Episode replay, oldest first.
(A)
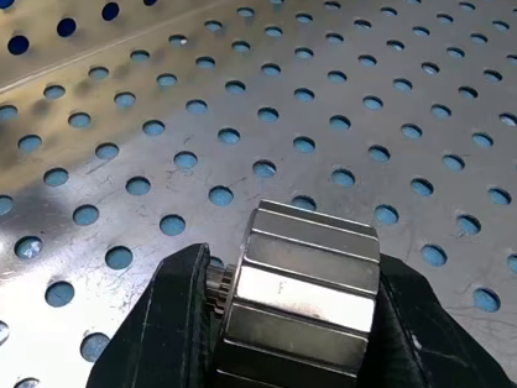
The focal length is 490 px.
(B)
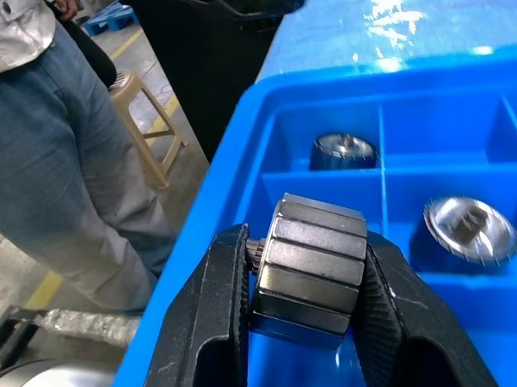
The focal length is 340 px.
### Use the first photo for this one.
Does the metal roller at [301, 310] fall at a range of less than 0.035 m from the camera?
nope

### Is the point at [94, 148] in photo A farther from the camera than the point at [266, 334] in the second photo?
yep

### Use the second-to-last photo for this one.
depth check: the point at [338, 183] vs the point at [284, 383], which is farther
the point at [338, 183]

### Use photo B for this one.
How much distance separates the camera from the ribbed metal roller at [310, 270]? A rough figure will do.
approximately 0.08 m

